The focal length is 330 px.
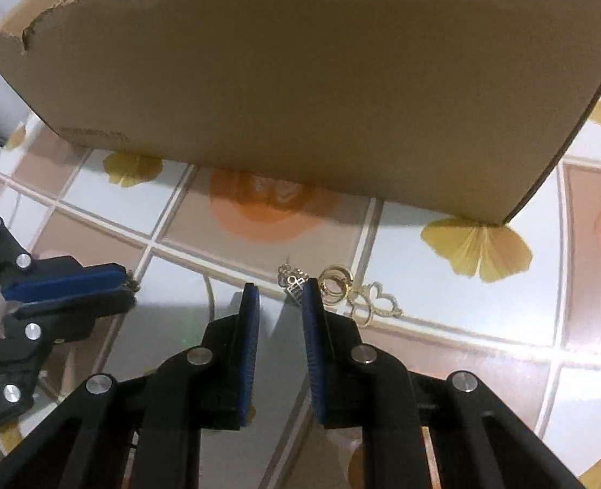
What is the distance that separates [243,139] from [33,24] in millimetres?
109

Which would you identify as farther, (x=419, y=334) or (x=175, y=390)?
(x=419, y=334)

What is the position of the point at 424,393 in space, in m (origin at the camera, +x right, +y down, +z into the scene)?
(0.032, 0.038, 0.075)

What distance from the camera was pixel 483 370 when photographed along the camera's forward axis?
11.0 centimetres

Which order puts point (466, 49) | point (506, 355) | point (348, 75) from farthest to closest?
point (506, 355)
point (348, 75)
point (466, 49)

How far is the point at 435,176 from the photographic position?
115mm

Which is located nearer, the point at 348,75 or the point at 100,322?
the point at 348,75

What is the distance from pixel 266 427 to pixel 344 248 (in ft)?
0.26

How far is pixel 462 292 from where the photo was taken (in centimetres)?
12.4

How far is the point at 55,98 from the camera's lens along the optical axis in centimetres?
13.7

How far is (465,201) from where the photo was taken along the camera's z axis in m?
0.12

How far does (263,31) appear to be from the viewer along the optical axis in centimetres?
7.5

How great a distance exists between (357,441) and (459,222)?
10.0 cm

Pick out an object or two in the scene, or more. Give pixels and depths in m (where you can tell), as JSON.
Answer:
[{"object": "open brown box", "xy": [309, 71], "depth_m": 0.086}, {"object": "small silver earring", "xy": [294, 285]}]

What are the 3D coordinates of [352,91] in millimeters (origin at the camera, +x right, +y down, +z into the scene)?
(16, -44, 89)

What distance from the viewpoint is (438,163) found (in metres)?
0.11

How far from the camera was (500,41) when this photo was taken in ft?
0.18
